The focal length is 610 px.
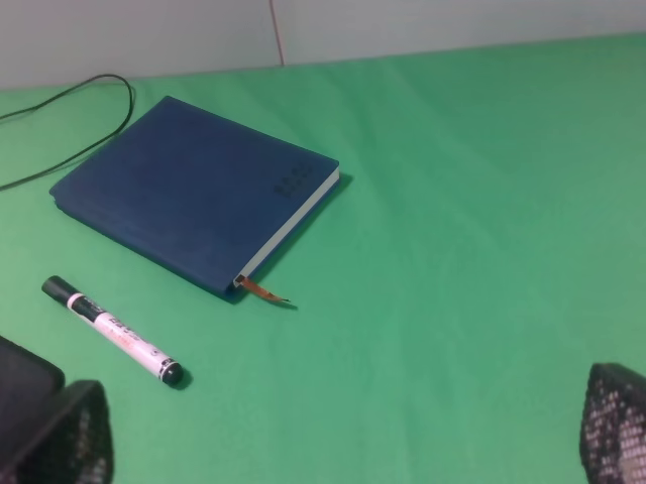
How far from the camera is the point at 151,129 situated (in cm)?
58.7

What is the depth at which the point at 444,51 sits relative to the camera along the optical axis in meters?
0.650

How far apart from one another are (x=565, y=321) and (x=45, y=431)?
1.253 ft

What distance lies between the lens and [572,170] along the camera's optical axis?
1.680 ft

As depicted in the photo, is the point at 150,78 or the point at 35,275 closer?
the point at 35,275

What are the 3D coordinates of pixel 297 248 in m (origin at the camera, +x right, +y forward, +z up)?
(-0.022, 0.485, -0.004)

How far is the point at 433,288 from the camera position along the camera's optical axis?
0.445 meters

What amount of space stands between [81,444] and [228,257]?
36.5 cm

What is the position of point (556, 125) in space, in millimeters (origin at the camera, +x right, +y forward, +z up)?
(207, 554, 106)

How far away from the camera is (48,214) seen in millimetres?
545

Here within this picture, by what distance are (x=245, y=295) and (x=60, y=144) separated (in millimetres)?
290

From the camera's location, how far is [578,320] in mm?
416

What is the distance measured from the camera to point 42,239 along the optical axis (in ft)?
1.719

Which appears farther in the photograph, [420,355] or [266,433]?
[420,355]

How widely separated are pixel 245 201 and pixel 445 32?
0.293 m

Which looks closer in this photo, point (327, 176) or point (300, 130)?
point (327, 176)

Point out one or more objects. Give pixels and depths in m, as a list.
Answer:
- pen [112, 329]: 0.433 m

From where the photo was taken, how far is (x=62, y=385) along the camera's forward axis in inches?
16.58
